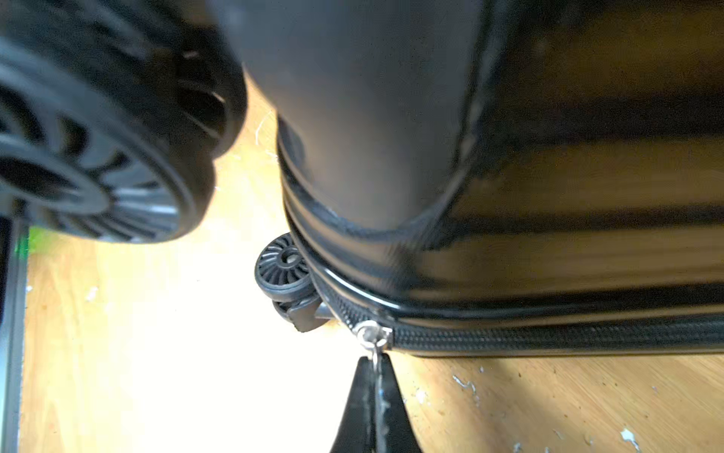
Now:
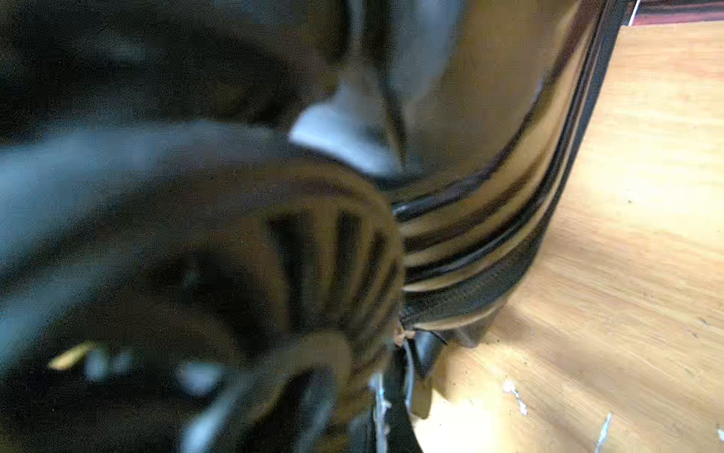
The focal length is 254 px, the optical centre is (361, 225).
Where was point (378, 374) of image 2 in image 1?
moved
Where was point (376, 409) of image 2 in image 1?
moved
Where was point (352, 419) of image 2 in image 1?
moved
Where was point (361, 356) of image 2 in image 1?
moved
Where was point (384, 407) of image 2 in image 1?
moved
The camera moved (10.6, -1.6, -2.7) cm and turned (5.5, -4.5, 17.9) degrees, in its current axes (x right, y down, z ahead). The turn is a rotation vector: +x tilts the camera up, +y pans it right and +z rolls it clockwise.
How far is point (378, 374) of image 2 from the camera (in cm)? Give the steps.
Same point in image 1: it moved, so can't triangulate
Depth ~ 8.1 cm
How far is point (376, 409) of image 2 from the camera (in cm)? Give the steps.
Same point in image 1: it moved, so can't triangulate
Depth ~ 7.5 cm
